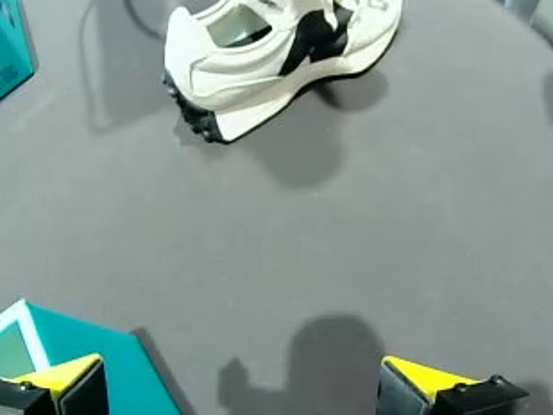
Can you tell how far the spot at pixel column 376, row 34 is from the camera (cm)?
Approx. 35.3 cm
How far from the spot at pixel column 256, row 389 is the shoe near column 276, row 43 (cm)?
Approx. 27.2 cm
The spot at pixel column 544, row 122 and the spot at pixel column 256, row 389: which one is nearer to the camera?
The spot at pixel column 256, row 389
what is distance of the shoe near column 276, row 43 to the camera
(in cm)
Approx. 29.2 cm
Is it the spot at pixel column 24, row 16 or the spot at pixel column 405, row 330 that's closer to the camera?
The spot at pixel column 405, row 330
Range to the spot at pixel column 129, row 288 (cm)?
Approx. 29.6 cm
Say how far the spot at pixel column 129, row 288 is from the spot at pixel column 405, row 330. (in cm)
Approx. 22.5 cm
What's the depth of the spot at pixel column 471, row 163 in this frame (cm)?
Approx. 32.4 cm
